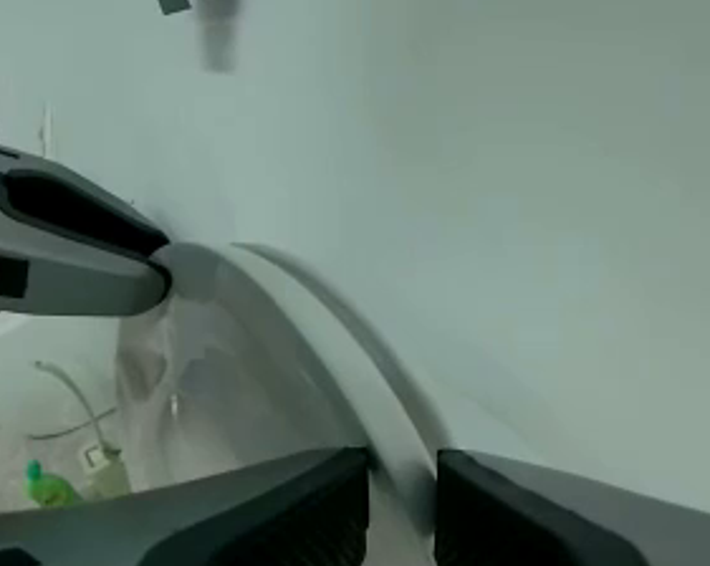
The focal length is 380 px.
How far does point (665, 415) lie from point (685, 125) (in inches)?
11.21

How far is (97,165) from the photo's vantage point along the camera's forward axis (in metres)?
1.372

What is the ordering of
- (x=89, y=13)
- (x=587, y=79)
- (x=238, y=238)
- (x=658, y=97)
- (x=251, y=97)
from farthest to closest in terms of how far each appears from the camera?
1. (x=89, y=13)
2. (x=238, y=238)
3. (x=251, y=97)
4. (x=587, y=79)
5. (x=658, y=97)

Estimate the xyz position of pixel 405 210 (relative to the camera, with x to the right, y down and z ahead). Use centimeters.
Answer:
(6.1, -8.8, 46.0)

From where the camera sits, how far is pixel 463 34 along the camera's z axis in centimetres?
31.5

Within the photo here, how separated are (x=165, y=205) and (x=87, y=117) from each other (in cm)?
68.0

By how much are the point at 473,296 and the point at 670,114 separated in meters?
0.277

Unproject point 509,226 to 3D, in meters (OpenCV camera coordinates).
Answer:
(0.156, -0.058, 0.367)

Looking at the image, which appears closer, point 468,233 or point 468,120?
point 468,120

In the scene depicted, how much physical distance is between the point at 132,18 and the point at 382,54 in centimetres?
89.9

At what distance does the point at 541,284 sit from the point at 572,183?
0.362 feet

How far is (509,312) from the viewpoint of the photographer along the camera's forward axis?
1.333 ft

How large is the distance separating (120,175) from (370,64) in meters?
1.208

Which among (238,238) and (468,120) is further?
(238,238)

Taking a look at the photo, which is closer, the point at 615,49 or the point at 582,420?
the point at 615,49

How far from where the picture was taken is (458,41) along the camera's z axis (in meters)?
0.322

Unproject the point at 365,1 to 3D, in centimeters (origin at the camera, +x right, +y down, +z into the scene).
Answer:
(0.5, -31.8, 37.4)

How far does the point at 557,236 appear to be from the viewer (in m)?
0.333

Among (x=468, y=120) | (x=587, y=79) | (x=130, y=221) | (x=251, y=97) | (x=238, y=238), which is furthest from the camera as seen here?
(x=238, y=238)

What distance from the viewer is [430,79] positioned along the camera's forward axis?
36.2cm

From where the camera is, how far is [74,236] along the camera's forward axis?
137 mm

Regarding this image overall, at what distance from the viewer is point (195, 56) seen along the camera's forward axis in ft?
2.230

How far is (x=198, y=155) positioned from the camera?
2.669ft
